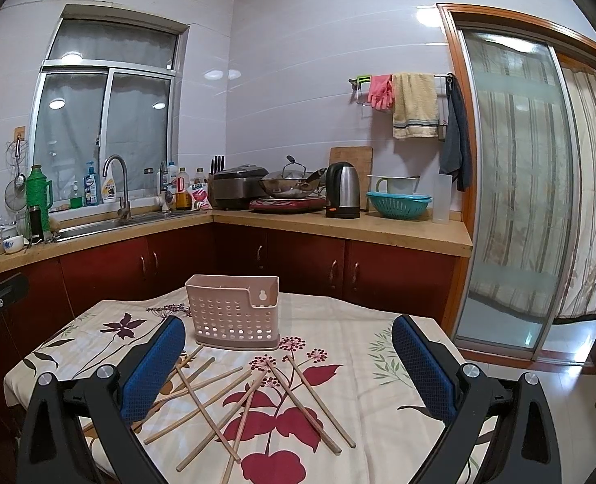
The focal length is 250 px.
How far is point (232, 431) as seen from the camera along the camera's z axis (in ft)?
0.933

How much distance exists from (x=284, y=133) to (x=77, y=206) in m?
1.398

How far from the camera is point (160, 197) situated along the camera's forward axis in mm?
1412

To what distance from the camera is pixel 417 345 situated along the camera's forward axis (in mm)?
88

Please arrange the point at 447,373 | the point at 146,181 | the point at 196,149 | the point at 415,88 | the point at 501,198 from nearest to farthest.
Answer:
the point at 447,373 → the point at 415,88 → the point at 501,198 → the point at 146,181 → the point at 196,149

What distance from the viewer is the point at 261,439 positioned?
27.6 cm

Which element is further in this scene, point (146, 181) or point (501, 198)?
point (146, 181)

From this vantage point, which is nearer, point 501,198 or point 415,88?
point 415,88

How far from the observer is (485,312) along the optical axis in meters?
1.244

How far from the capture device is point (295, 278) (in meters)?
0.995

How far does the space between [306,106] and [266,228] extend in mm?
906

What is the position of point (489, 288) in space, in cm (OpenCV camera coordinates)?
(120.3, 28.1, 121.5)

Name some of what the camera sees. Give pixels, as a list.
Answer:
- glass sliding door (513, 189)

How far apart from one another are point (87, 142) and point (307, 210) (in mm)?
1500

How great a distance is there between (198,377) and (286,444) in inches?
8.44

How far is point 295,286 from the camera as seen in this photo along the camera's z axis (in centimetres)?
100.3

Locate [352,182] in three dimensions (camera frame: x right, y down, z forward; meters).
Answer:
(0.223, -0.245, 0.993)

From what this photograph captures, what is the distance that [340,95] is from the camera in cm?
129.0
